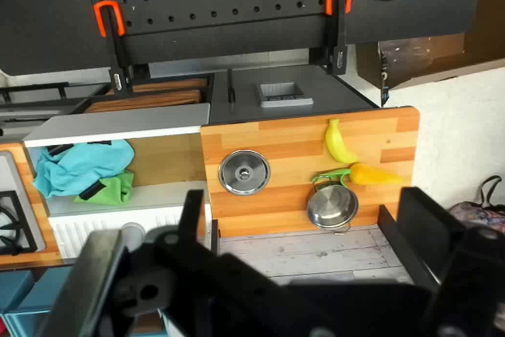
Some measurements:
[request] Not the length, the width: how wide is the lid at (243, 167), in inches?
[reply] 3.9 inches
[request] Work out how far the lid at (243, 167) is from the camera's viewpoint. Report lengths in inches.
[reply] 26.6 inches
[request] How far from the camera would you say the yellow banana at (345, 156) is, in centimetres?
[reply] 64.7 centimetres
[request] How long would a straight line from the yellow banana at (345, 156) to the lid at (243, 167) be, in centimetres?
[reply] 18.8 centimetres
